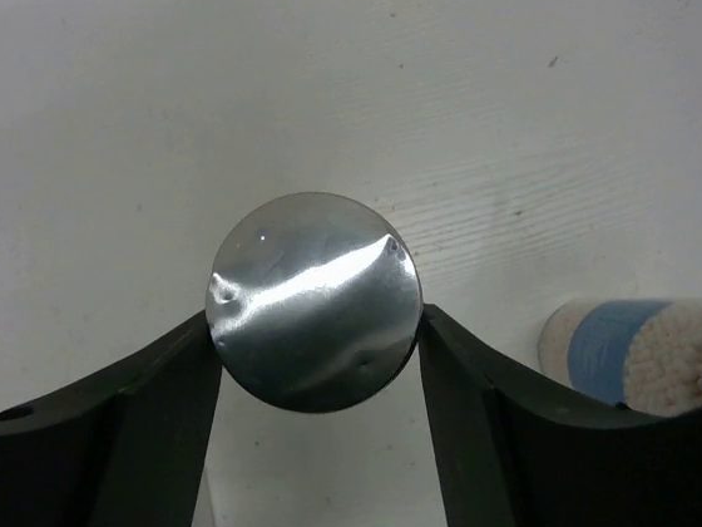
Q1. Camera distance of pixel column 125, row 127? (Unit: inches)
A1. 11.4 in

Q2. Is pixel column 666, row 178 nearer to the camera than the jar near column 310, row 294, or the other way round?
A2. the jar near column 310, row 294

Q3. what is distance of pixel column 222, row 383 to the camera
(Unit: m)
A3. 0.276 m

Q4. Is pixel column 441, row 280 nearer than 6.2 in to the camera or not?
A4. no

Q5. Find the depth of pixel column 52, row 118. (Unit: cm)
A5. 29.2 cm

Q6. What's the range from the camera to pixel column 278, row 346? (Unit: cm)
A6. 12.3 cm

